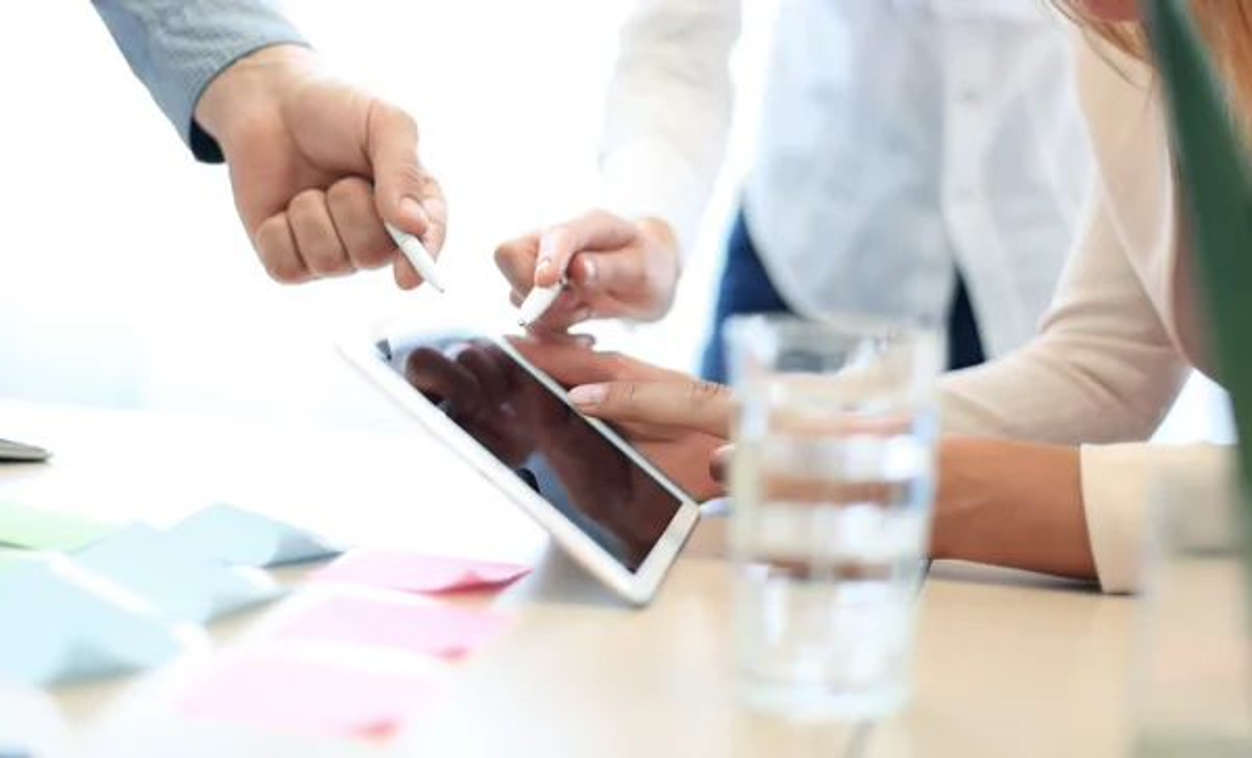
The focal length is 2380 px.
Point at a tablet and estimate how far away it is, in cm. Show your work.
Location: (537, 452)
Edge pixels: (349, 339), (675, 556)
Apparent size = √((675 - 349)² + (556 - 339)²) = 392 px
Actual size ≈ 17.0 cm
Distance = focal length · actual size / apparent size = 2380 · 17.0 / 392 = 103.2 cm
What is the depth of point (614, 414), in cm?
114.0
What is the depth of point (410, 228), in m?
1.198
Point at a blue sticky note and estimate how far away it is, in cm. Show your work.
Location: (176, 575)
Edge pixels: (76, 554), (278, 596)
Apparent size = √((278 - 76)² + (596 - 554)²) = 206 px
Actual size ≈ 8.4 cm
Distance = focal length · actual size / apparent size = 2380 · 8.4 / 206 = 97.0 cm
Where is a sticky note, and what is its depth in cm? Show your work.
Location: (307, 696)
Edge pixels: (190, 692), (426, 700)
Apparent size = √((426 - 190)² + (700 - 692)²) = 236 px
Actual size ≈ 8.5 cm
Distance = focal length · actual size / apparent size = 2380 · 8.5 / 236 = 85.7 cm
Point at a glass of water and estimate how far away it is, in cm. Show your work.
Location: (831, 508)
Edge pixels: (823, 717), (835, 320)
Apparent size = √((835 - 823)² + (717 - 320)²) = 397 px
Actual size ≈ 14.4 cm
Distance = focal length · actual size / apparent size = 2380 · 14.4 / 397 = 86.3 cm
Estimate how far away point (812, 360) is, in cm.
89.6
